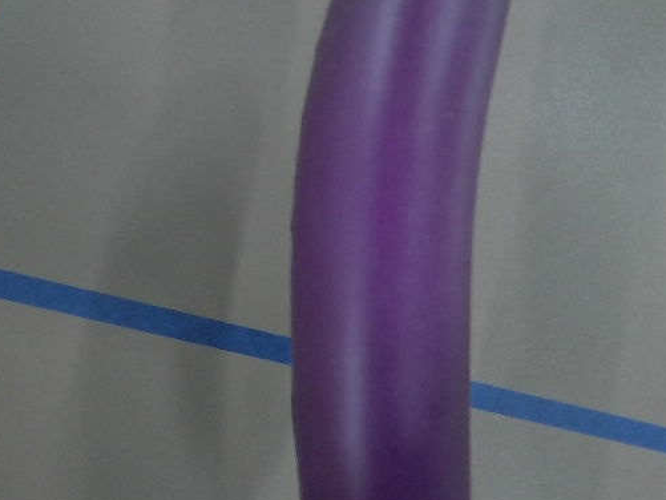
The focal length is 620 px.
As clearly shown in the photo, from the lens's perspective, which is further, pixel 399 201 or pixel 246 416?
pixel 246 416

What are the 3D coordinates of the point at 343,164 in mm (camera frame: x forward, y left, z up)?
(99, -2, 14)

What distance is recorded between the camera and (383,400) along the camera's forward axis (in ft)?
0.330

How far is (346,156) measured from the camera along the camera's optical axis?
0.098 meters

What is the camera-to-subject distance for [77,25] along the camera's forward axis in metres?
0.222

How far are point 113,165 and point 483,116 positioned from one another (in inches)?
6.11

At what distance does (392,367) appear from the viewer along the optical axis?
100 millimetres

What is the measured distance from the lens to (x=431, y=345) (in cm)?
10.2

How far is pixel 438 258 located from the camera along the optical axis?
102 millimetres

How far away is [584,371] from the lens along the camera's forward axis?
0.797ft

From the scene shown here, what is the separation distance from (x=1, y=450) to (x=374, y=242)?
0.182m

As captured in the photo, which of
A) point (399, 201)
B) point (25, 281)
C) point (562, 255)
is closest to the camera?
point (399, 201)

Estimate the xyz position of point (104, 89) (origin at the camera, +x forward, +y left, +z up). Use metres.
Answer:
(0.223, 0.082, 0.058)

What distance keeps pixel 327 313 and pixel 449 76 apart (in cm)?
4.3

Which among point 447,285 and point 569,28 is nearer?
point 447,285

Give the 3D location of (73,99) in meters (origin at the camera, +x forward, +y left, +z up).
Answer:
(0.221, 0.093, 0.054)

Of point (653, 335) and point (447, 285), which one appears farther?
point (653, 335)

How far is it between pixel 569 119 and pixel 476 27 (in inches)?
6.38

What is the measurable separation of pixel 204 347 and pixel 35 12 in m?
0.135

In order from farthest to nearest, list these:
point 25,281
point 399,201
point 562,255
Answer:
point 562,255
point 25,281
point 399,201

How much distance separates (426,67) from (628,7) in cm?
20.0

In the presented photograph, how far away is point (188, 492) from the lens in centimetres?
22.3

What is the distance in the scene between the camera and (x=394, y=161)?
9.8 cm
